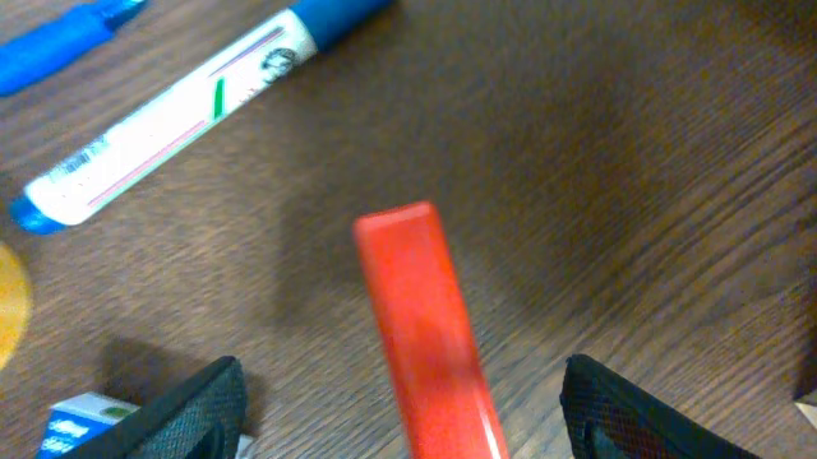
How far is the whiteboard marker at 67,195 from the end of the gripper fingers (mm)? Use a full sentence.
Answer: The whiteboard marker at 67,195 lies roughly 110 mm from the fingertips.
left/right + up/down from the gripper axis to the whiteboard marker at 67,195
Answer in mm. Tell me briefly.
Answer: The gripper should go 98 mm left and 29 mm up.
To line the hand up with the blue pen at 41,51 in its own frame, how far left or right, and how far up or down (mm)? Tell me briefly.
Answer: You'd move 115 mm left and 66 mm up.
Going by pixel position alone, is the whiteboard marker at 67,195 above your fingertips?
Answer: Yes.
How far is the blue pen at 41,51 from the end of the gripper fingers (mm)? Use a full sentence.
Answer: The blue pen at 41,51 lies roughly 149 mm from the fingertips.
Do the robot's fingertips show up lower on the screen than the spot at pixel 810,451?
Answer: No.
